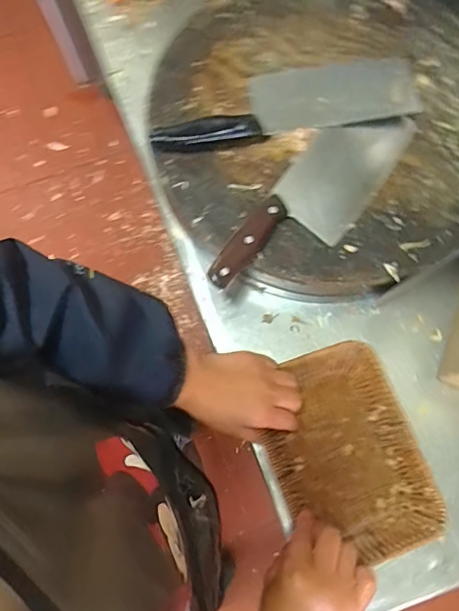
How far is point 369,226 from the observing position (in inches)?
20.36

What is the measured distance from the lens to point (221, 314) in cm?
56.4

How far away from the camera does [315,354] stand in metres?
0.508

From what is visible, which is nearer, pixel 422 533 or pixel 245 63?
pixel 422 533

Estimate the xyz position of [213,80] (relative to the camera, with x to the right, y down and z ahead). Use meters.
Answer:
(-0.019, -0.276, 0.577)

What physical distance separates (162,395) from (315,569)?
0.198 metres

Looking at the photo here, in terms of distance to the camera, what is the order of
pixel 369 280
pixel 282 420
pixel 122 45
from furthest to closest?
pixel 122 45, pixel 369 280, pixel 282 420

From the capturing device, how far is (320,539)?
1.352 feet

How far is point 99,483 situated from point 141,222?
4.210ft

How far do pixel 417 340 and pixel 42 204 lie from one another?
134.4 centimetres

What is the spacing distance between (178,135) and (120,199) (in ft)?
3.332

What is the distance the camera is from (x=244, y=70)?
1.934ft

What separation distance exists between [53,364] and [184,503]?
184mm

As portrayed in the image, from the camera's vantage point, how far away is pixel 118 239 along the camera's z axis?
1493mm

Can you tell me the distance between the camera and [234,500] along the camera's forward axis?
1.266 meters

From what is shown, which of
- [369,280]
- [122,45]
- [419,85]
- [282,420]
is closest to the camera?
[282,420]

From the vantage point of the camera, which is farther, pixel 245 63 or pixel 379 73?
pixel 245 63

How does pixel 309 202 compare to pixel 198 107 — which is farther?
pixel 198 107

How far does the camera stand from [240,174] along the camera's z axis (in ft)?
1.782

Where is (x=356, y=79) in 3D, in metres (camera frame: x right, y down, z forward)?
(0.143, -0.254, 0.529)

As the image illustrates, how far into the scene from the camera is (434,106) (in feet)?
1.829

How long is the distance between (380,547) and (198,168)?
1.454 ft

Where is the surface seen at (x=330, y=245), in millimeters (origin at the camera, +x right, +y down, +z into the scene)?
(110, -65, 511)
